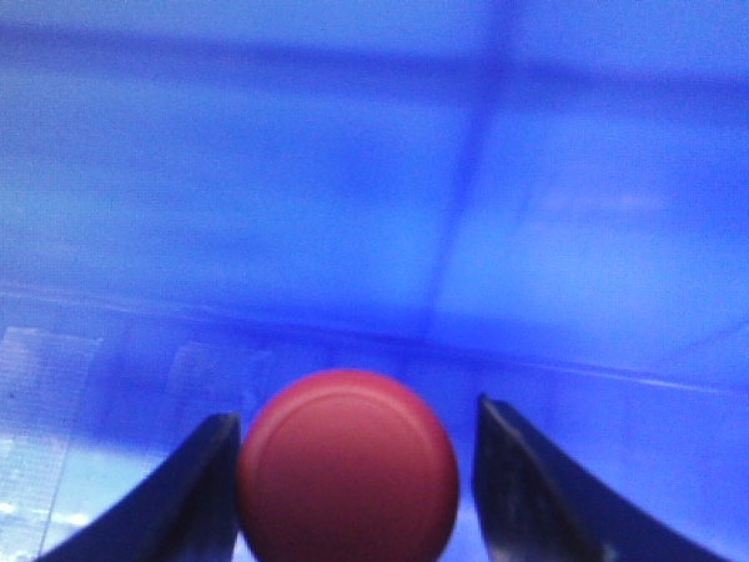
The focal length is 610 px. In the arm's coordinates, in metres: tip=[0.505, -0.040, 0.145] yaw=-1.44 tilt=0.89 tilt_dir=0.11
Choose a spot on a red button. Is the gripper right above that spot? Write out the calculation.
Red button: pixel (347, 480)
Going straight down, the gripper lands at: (361, 454)
Error right in the picture ≈ -0.003 m
Error up in the picture ≈ -0.008 m
Picture right, in the arm's axes = (cos(yaw), sin(yaw)) = (cos(-1.44), sin(-1.44)) = (0.130, -0.991)
Picture up, in the arm's axes = (-sin(yaw), cos(yaw)) = (0.991, 0.130)
Move = error right · picture right + error up · picture up = -0.003 · (0.130, -0.991) + (-0.008) · (0.991, 0.130) = (-0.008, 0.002) m
New position = tip + move = (0.505, -0.040) + (-0.008, 0.002) = (0.497, -0.038) m
Distance to move = √((-0.008)² + 0.002²) = 0.008 m
Lined up (within 0.02 m)? 0.008 < 0.02, so yes
